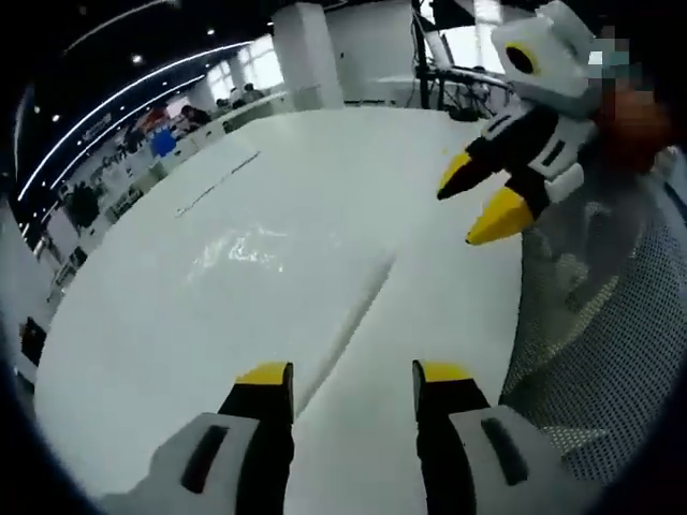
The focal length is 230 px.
Determine whether the spot at pixel (x=253, y=224) is positioned farther from the camera than the spot at pixel (x=269, y=83). True or false? false
distance from camera to the spot at pixel (x=369, y=386)? Use centimetres. Roughly is fine. about 15 cm
What is the range offset of the spot at pixel (x=206, y=206) behind the spot at pixel (x=223, y=249)? Use centimetres. Roughly is fine. about 10 cm
